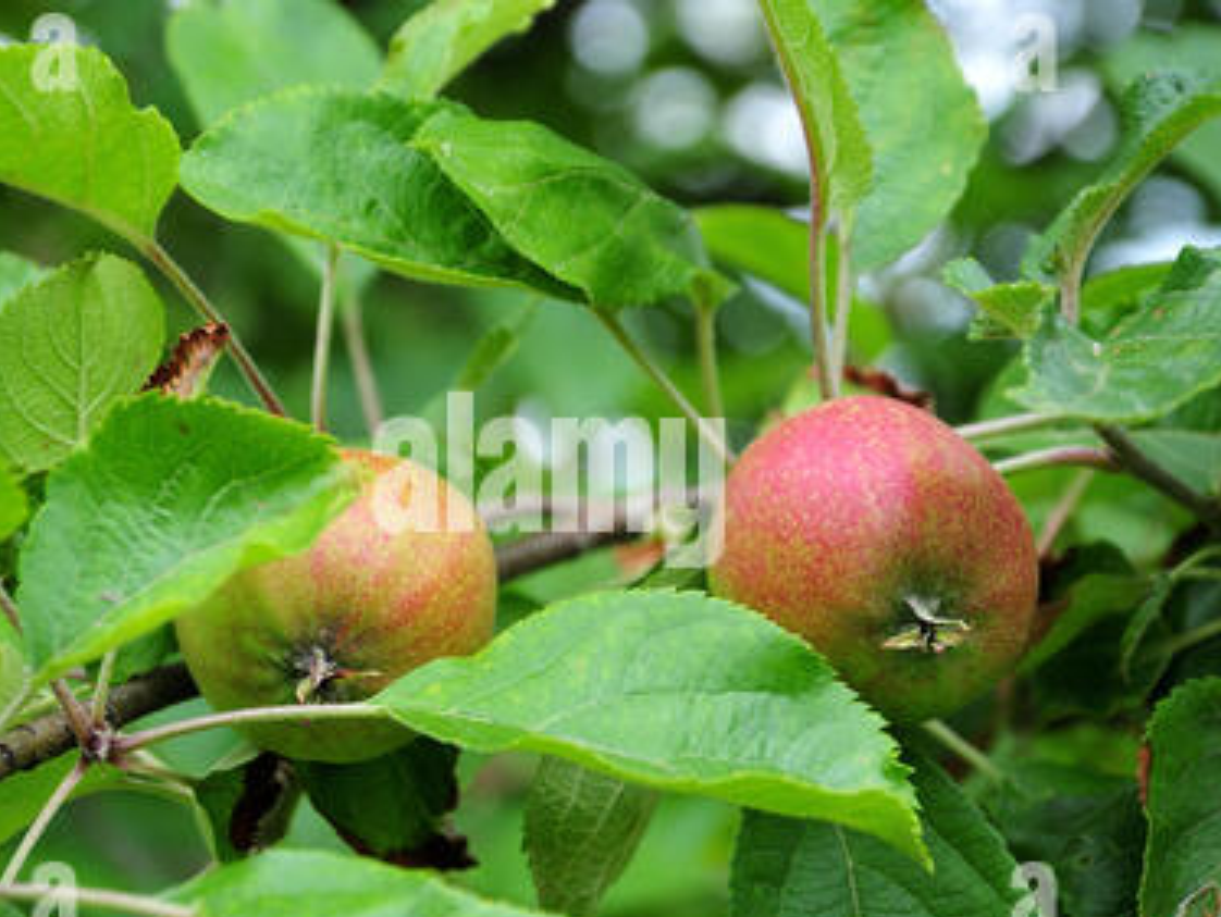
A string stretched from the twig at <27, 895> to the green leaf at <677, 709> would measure 9.9 centimeters.
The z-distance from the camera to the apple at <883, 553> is 39.6 centimeters.
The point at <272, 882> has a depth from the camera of 35.0 centimeters.
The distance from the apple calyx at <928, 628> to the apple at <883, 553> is 1.4 centimeters.
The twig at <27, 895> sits 35.5 centimeters from the camera.
